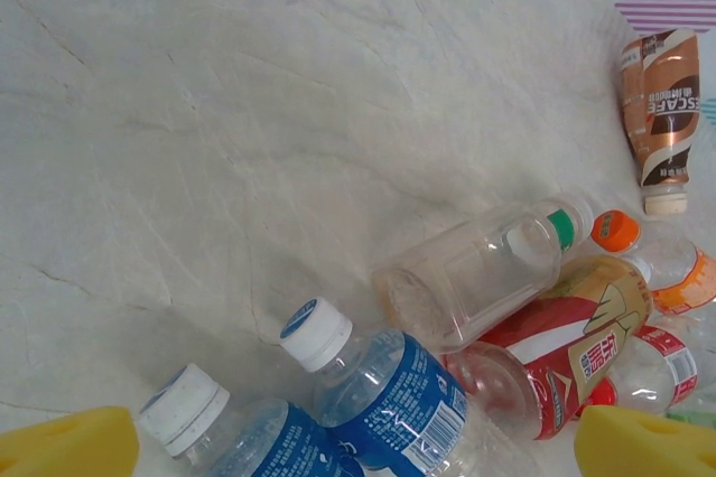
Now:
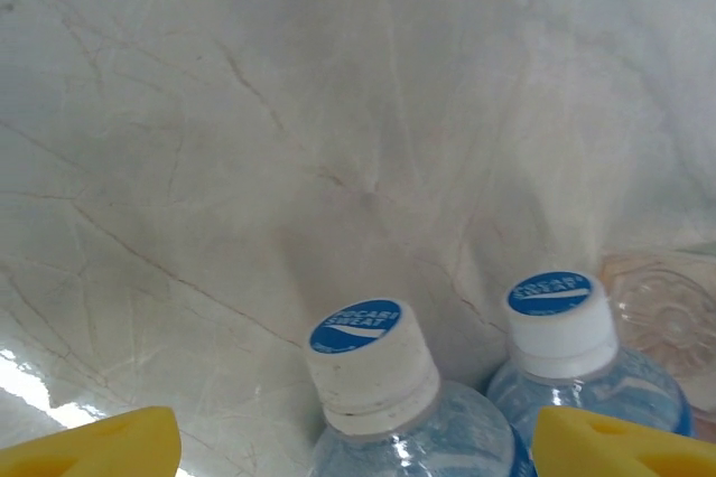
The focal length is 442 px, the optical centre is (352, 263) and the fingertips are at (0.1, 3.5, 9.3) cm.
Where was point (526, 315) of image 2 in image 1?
[283, 338]
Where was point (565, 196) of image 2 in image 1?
[318, 249]
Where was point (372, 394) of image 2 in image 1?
[175, 423]
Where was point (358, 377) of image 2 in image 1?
[162, 417]
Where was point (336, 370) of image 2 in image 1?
[149, 418]
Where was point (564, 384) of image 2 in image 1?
[329, 368]
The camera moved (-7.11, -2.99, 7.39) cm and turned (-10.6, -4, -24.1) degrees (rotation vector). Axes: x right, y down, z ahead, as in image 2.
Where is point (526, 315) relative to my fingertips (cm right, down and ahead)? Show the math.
Same point in image 1: (283, 338)
Lens distortion: small
Without the rotation = (283, 338) rotated by (10.6, 4, 24.1) degrees = (307, 230)
Shift in x = 307 - 526 = -219 px
Pixels from centre = 307 - 352 = -45 px
Depth = (focal length * move right - pixels from centre * move ahead) / shift = (442 * (-7.11) - (-45) * 7.39) / (-219) = (-3142.62 - (-332.55)) / (-219) = -2810.07 / (-219) = 12.8 cm
Right of the camera = (x - centre x) * depth / focal length = (526 - 352) * 12.8 / 442 = 5.0 cm
Down from the camera = (y - centre y) * depth / focal length = (315 - 263) * 12.8 / 442 = 1.5 cm
Offset = (right, down, depth) - fingertips = (5.0, 1.5, 12.8) - (0.1, 3.5, 9.3) = (4.9, -2.0, 3.5) cm
Would the fingertips close on that exact spot? no
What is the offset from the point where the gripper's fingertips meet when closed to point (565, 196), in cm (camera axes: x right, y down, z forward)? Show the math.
Same point in image 1: (318, 249)
Lens distortion: small
Without the rotation = (318, 249) rotated by (10.6, 4, 24.1) degrees = (374, 162)
Shift in x = 374 - 565 = -191 px
Pixels from centre = 374 - 352 = 22 px
Depth = (focal length * move right - pixels from centre * move ahead) / shift = (442 * (-7.11) - 22 * 7.39) / (-191) = (-3142.62 - 162.58) / (-191) = -3305.2 / (-191) = 17.3 cm
Right of the camera = (x - centre x) * depth / focal length = (565 - 352) * 17.3 / 442 = 8.3 cm
Down from the camera = (y - centre y) * depth / focal length = (196 - 263) * 17.3 / 442 = -2.6 cm
Offset = (right, down, depth) - fingertips = (8.3, -2.6, 17.3) - (0.1, 3.5, 9.3) = (8.2, -6.1, 8.0) cm
Would the fingertips close on that exact spot? no
